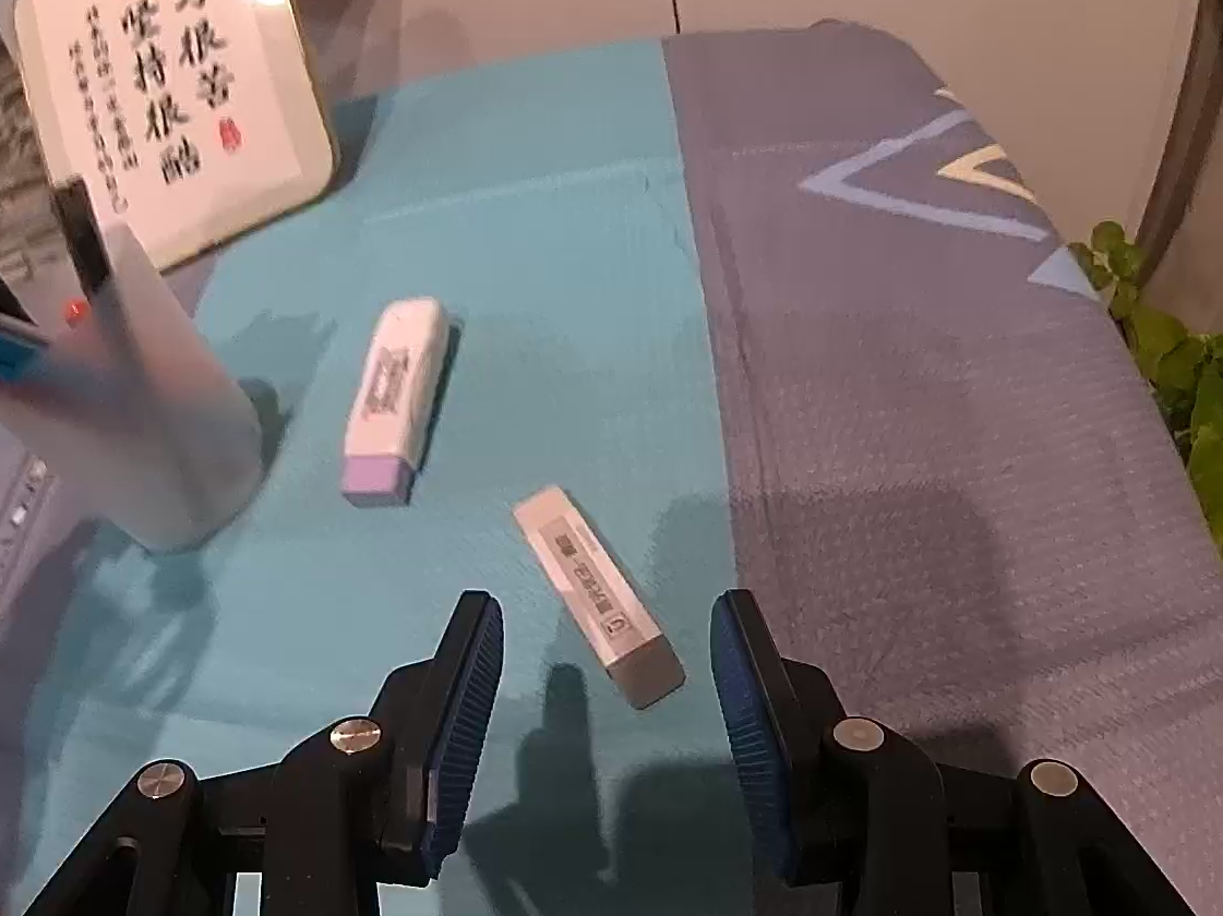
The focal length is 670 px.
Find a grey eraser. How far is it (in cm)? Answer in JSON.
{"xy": [600, 595], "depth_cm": 16.0}
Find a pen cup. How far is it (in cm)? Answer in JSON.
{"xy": [180, 443], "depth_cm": 18.0}
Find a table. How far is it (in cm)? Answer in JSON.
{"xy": [573, 170], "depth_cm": 29.9}
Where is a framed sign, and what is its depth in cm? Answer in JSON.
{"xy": [175, 61], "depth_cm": 28.0}
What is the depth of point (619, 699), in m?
0.153
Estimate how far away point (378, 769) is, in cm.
6.9
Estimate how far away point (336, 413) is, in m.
0.230
